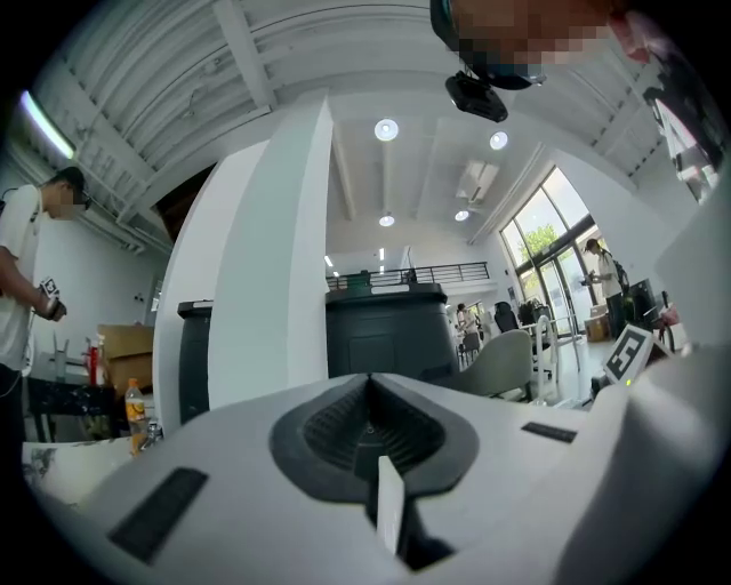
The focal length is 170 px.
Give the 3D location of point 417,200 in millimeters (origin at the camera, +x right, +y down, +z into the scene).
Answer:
(1672, -2979, 5147)

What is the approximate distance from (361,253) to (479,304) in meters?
4.901

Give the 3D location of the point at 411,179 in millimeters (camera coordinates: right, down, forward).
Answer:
(1329, -3272, 4459)

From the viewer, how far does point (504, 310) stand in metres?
1.916

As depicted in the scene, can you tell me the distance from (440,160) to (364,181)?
86.98 inches

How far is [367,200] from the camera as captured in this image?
17.292 ft

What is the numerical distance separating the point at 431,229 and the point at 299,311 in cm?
662.6

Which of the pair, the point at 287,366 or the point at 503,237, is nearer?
the point at 287,366

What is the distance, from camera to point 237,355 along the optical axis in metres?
0.276

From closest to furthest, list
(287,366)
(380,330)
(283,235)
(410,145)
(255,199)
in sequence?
(287,366), (283,235), (255,199), (380,330), (410,145)

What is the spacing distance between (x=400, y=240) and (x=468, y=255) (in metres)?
2.634

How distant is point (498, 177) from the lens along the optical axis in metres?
3.834

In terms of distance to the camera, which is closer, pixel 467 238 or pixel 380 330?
pixel 380 330

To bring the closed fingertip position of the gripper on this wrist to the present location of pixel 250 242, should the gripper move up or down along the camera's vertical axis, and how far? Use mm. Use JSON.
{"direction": "up", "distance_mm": 168}

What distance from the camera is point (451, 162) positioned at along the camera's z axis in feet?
12.387

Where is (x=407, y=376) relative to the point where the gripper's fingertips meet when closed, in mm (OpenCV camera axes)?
(125, 227, 412)

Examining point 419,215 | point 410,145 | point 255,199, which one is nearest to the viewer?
point 255,199

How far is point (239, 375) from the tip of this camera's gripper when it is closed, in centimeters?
31.2

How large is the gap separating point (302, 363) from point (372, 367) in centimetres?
28.1

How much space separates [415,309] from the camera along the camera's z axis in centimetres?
60.7

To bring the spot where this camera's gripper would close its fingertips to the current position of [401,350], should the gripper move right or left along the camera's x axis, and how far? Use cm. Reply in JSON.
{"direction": "right", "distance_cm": 10.9}

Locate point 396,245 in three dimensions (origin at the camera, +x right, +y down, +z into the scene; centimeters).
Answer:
(110.9, -168.3, 610.0)

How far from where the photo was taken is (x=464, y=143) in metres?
3.187

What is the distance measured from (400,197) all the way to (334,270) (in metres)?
3.469

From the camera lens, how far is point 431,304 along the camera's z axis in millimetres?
624

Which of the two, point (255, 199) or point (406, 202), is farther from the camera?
point (406, 202)

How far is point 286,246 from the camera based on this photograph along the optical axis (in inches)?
13.43
